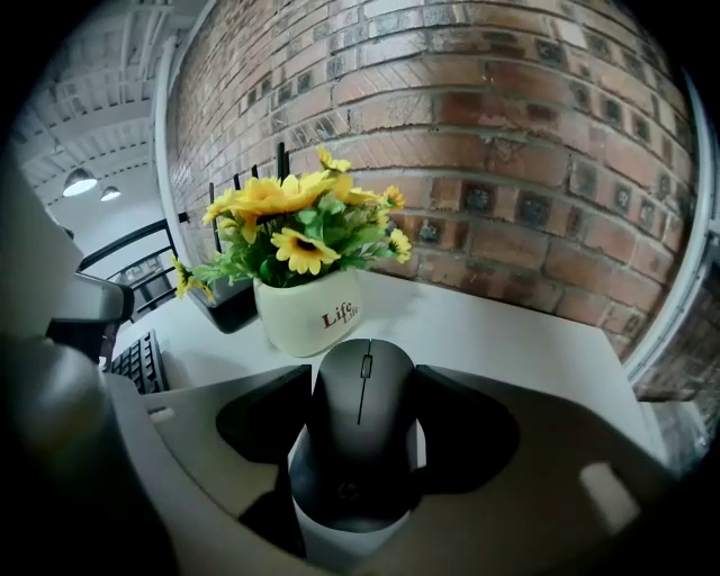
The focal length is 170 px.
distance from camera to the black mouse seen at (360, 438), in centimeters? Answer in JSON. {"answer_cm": 6.1}
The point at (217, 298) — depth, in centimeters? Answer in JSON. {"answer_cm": 18.0}
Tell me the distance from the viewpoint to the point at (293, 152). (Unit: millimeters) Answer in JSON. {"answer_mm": 295}
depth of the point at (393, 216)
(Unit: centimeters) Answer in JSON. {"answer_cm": 26.3}
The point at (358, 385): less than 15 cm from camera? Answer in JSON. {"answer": true}
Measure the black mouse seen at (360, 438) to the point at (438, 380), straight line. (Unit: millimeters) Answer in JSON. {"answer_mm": 44}
